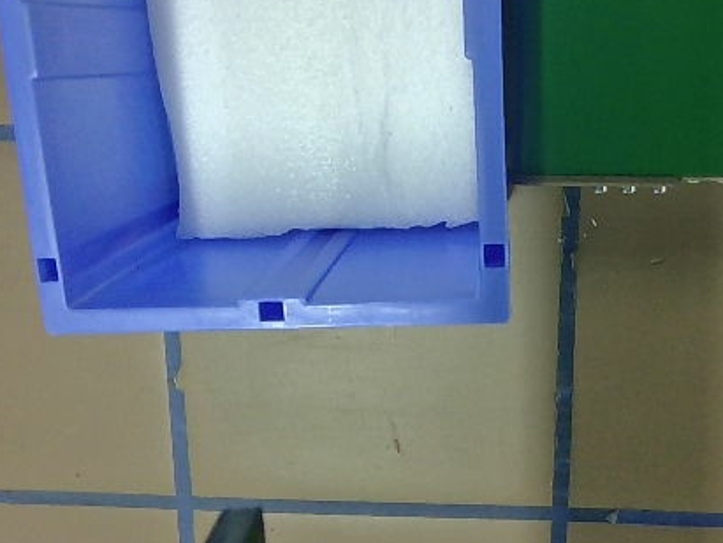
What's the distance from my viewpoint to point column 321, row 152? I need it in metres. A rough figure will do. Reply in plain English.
It's roughly 0.43 metres from the lens.

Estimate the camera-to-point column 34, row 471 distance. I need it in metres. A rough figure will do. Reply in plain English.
0.55 metres, roughly.

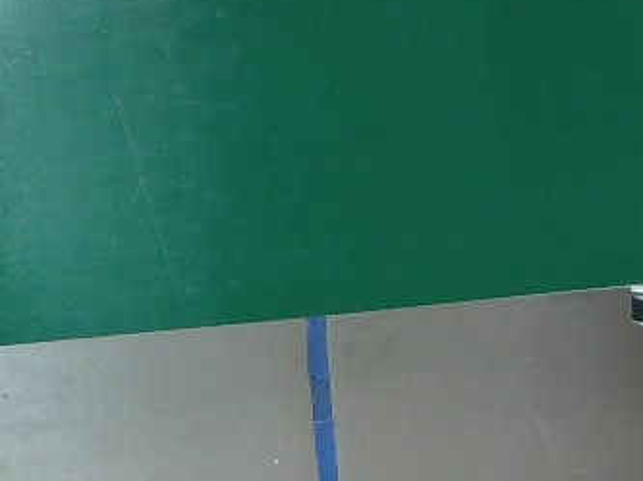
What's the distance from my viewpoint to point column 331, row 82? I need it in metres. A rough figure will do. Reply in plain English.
It's roughly 0.36 metres from the lens.

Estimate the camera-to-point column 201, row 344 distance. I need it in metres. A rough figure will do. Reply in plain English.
0.45 metres, roughly.

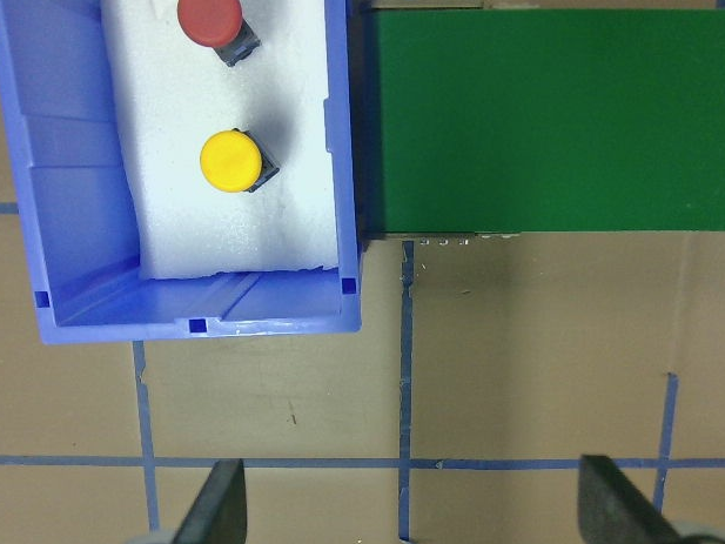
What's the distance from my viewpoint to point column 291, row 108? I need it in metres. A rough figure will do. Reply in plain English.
It's roughly 0.41 metres from the lens.

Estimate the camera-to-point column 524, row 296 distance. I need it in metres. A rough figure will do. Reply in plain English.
0.47 metres, roughly.

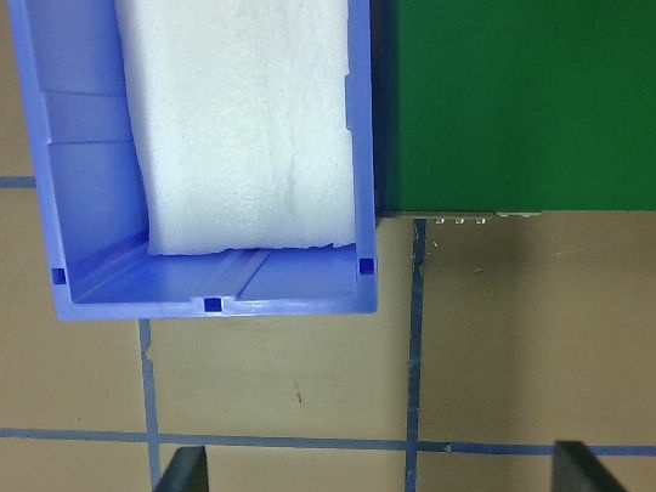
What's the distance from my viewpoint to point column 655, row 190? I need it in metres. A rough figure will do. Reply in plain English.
It's roughly 0.38 metres from the lens.

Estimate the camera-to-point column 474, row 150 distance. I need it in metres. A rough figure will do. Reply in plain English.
0.38 metres, roughly.

